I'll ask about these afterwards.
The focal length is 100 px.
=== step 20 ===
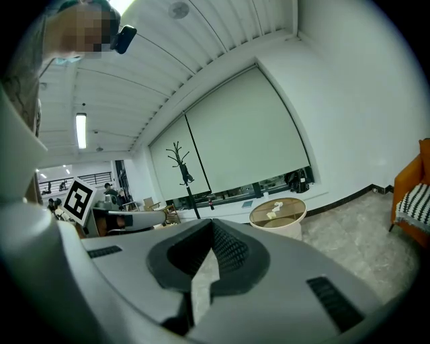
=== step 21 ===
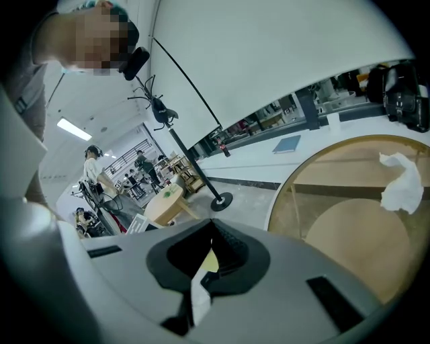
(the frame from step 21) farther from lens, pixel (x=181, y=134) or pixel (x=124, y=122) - pixel (x=124, y=122)
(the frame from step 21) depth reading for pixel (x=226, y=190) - 135 centimetres
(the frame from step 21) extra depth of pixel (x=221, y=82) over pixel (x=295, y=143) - 20 centimetres
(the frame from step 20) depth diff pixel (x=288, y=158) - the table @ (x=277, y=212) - 41 centimetres
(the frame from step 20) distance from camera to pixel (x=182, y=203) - 293 centimetres
